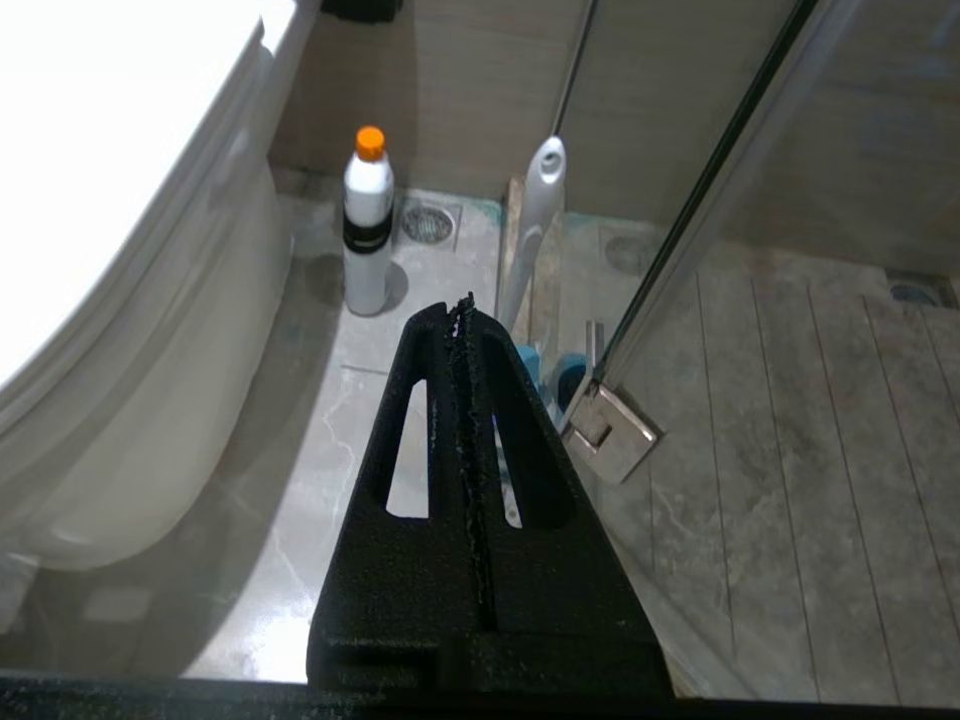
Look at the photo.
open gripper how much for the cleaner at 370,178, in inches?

The estimated width of the cleaner at 370,178 is 2 inches.

